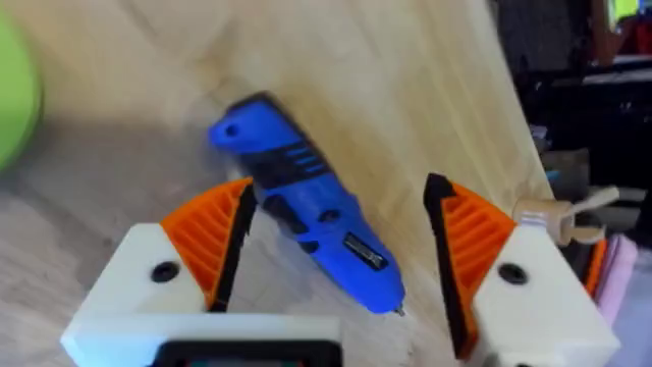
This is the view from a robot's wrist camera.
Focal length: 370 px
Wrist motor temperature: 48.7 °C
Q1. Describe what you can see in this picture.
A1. A blue and black handheld tool with a small pointed tip lies on a light wooden surface between my two orange-padded gripper fingers, with part of a green object at the left and blurry clutter at the right.

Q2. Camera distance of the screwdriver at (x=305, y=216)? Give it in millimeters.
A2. roughly 227mm

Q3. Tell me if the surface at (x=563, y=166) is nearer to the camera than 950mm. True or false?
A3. false

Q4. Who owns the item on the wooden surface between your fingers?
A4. I can't tell from the photo.

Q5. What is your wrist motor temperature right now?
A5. 48.7 °C

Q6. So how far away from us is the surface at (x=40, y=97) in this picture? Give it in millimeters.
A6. roughly 155mm

